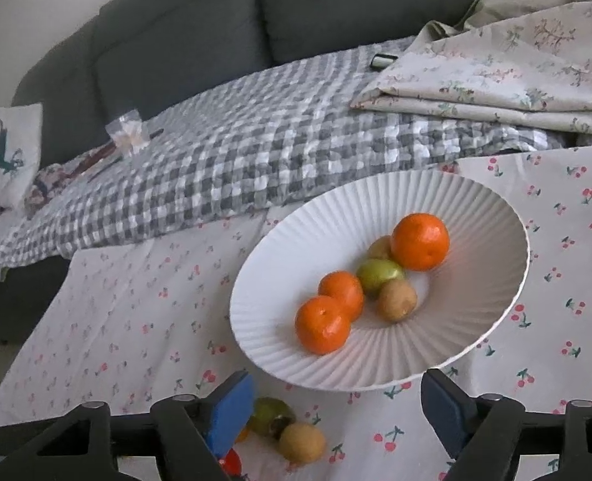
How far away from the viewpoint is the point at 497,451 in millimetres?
62

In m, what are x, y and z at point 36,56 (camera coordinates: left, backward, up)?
(1.091, -1.354, 0.783)

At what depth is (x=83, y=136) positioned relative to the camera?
1.192 meters

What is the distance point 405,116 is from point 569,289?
0.263m

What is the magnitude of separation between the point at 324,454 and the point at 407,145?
0.986 feet

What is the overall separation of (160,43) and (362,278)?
39.16 inches

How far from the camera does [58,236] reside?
0.660 m

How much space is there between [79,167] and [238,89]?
0.532 meters

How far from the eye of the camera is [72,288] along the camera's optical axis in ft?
1.848

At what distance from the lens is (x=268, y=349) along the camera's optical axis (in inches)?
10.11

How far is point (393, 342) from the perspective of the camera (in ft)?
0.801

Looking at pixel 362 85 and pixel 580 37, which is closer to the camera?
pixel 580 37

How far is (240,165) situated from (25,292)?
2.163ft

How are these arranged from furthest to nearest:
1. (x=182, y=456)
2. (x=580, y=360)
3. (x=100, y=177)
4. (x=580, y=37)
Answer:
(x=100, y=177) → (x=580, y=37) → (x=580, y=360) → (x=182, y=456)

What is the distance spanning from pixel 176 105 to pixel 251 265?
31.28 inches

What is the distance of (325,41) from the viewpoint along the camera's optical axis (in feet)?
2.708

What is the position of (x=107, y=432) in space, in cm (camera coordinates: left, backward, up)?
(4.0, -7.2, -3.8)

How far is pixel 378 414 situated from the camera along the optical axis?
0.739 ft

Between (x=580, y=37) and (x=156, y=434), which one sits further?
(x=580, y=37)

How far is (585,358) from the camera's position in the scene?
0.613 ft

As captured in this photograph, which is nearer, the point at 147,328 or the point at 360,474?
the point at 360,474

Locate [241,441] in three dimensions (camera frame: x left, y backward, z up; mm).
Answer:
(39, -251, -133)

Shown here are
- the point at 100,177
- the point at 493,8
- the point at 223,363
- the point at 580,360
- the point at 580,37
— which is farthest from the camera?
the point at 100,177
